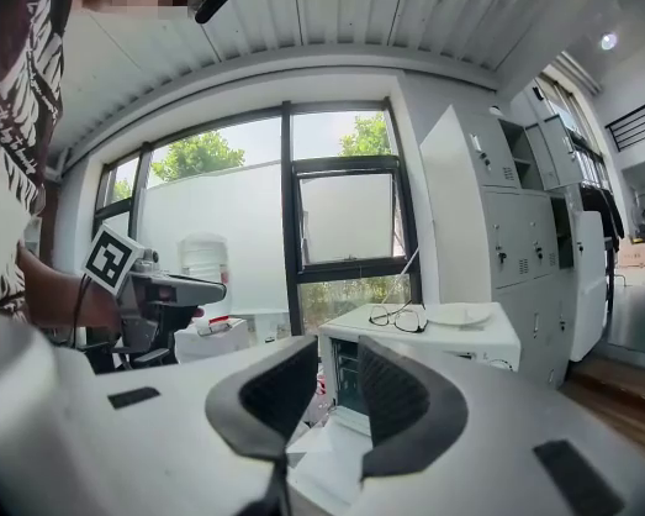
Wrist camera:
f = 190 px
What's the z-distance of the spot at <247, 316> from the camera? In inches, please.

~55 inches

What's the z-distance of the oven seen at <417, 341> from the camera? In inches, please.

~12 inches

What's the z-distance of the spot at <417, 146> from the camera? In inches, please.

~41 inches

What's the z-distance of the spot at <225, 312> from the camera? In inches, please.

~36 inches

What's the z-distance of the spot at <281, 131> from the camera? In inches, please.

~52 inches

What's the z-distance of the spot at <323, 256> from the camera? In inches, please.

~61 inches

